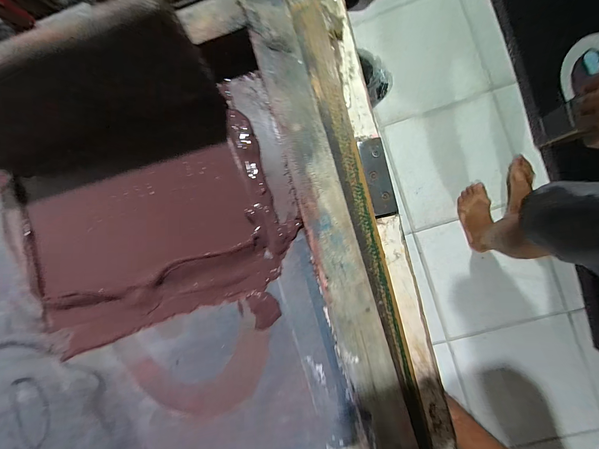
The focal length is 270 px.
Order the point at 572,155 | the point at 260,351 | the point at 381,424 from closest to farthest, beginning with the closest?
1. the point at 381,424
2. the point at 260,351
3. the point at 572,155

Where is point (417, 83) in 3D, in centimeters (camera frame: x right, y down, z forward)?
(43.7, -52.2, 101.8)

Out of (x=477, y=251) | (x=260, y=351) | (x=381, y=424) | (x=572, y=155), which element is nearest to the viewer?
(x=381, y=424)

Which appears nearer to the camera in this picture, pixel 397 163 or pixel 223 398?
pixel 223 398

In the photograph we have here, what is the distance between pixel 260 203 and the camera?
26.6cm

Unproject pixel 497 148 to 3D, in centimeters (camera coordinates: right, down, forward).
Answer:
(67.4, -25.9, 93.0)

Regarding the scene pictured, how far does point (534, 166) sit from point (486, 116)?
0.742ft

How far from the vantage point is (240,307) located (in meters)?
0.272

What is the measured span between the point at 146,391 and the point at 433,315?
95.3cm

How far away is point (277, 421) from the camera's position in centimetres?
26.8

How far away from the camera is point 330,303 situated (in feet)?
0.736

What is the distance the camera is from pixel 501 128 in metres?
0.926

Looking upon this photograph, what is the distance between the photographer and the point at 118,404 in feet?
0.932

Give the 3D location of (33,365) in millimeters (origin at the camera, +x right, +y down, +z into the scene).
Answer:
(-287, 152, 297)

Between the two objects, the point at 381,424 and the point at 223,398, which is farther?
the point at 223,398

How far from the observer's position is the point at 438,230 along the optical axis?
99.9cm

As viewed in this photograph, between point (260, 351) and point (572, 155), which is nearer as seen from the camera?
point (260, 351)

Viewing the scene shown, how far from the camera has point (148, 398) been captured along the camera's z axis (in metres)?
0.282

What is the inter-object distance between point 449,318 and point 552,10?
1.033 m

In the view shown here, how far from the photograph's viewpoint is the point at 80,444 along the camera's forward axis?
28.8cm

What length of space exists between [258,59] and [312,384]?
0.303 meters

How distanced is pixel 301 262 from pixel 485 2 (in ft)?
3.972

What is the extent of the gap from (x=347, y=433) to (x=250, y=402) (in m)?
0.097
